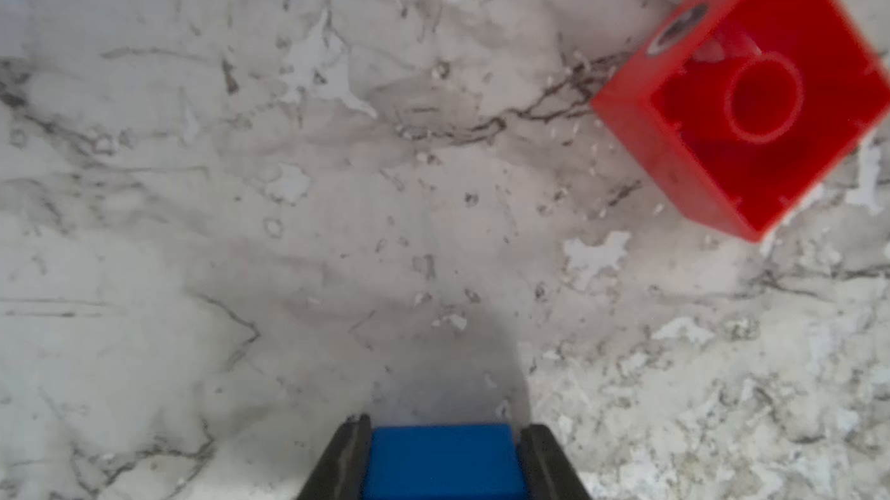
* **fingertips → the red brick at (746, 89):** 89 mm
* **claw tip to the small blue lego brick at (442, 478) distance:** 14 mm
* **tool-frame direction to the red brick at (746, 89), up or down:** up
